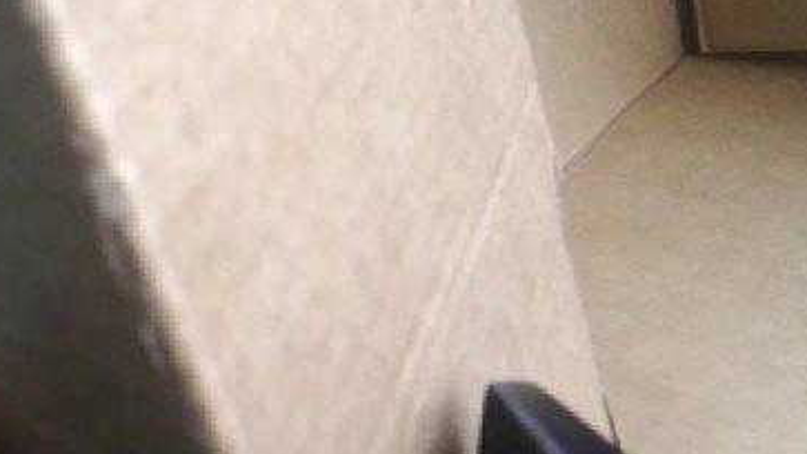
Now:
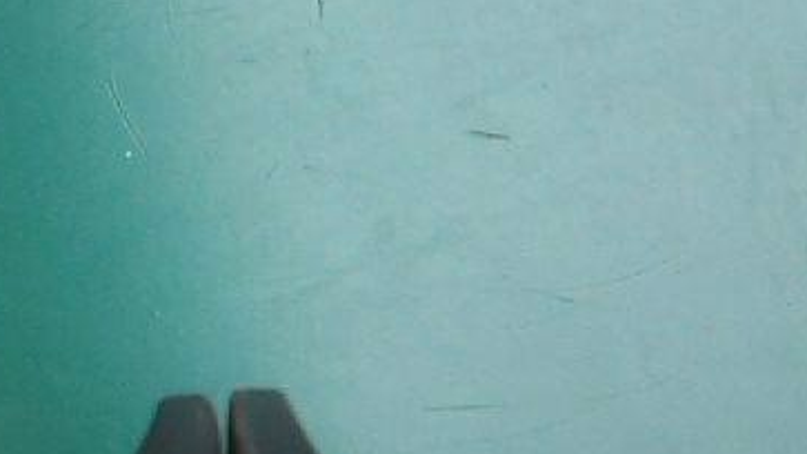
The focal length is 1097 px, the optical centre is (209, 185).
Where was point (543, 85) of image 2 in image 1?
out of view
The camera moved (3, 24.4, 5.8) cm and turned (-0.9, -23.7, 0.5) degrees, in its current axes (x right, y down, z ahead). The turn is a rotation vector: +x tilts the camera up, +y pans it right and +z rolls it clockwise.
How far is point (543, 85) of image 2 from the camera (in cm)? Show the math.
Same point in image 1: out of view, so can't triangulate
Estimated depth: about 25.6 cm
